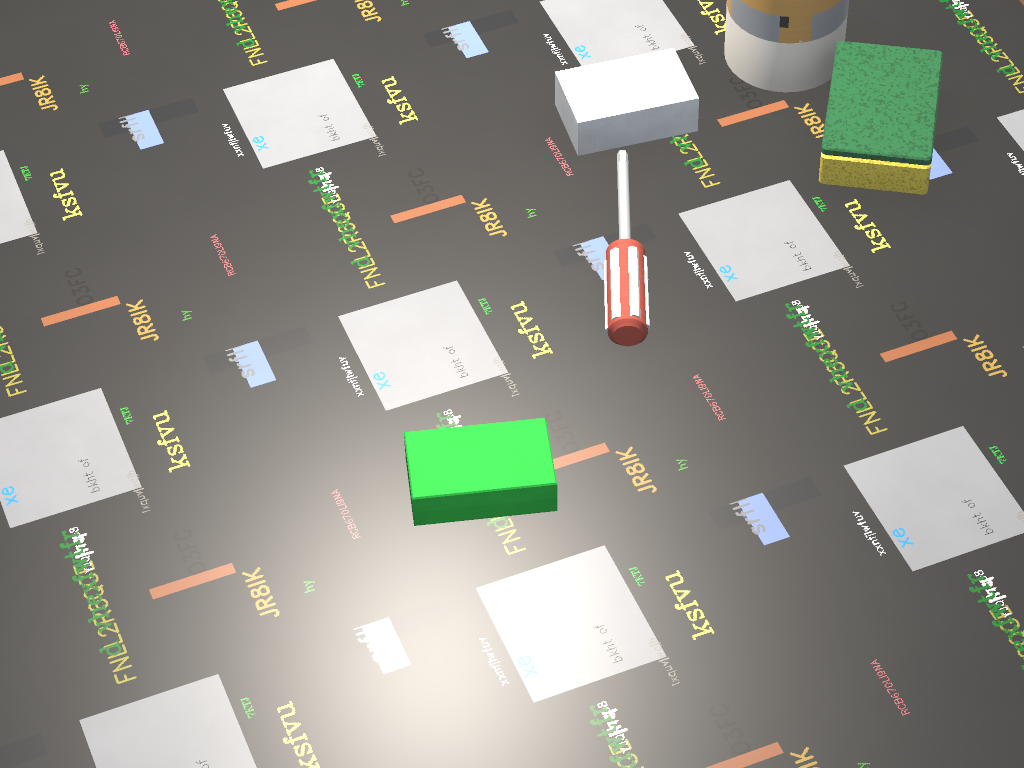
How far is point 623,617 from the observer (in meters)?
1.373

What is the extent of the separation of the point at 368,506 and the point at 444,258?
0.638 feet

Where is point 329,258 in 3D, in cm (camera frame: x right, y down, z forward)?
(-10.8, -7.5, 155.8)

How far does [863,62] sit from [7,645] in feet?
2.093

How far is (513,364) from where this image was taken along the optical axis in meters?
1.497

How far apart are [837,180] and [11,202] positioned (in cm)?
50.2

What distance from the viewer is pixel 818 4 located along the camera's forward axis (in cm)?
160.2

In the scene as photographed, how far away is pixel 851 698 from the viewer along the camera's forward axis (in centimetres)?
133.6

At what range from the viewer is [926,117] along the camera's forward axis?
1586 mm

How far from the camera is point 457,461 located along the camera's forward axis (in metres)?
1.417

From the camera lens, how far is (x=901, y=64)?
5.313 feet

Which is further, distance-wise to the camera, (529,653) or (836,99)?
(836,99)

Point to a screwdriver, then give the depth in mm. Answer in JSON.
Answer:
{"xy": [626, 274], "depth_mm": 1510}

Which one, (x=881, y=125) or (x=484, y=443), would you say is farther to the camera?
(x=881, y=125)

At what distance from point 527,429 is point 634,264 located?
0.460ft

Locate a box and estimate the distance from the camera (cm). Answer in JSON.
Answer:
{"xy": [480, 471], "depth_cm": 141.2}

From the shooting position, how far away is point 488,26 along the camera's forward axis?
1.699 metres

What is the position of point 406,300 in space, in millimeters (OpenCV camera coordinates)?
(-62, -49, 1533)

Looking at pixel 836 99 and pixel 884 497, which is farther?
pixel 836 99
